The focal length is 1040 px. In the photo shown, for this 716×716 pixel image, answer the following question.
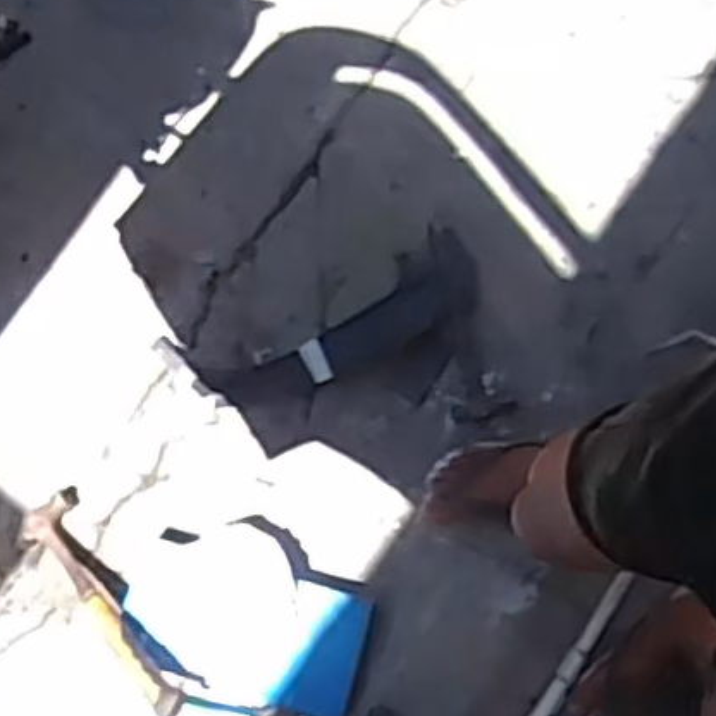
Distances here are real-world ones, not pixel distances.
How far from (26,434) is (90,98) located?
502mm

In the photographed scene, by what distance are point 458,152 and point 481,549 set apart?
1.825ft

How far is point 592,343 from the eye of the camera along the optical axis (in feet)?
4.541

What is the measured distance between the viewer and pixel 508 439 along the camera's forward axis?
1361 mm

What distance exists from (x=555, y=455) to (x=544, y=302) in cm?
44.0

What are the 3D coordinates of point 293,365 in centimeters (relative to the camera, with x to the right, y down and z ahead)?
(-8.7, 1.0, 140.8)

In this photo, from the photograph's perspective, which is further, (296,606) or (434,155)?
(434,155)

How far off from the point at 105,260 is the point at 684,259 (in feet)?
2.631

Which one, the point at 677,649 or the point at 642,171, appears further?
the point at 642,171

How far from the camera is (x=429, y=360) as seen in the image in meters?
1.404

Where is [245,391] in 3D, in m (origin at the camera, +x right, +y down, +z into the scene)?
(-0.152, 0.045, 1.401)

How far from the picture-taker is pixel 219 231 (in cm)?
145.8

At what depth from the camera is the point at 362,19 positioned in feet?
5.000

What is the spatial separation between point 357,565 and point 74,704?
15.18 inches

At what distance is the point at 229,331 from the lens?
4.664 feet

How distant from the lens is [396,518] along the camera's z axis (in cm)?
136.2

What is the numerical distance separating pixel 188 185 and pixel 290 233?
6.44 inches

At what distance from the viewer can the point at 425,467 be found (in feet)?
4.501

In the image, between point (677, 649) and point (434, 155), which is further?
point (434, 155)

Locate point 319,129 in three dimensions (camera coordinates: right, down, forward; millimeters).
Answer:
(-56, -329, 1480)

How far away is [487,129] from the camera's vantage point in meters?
1.479
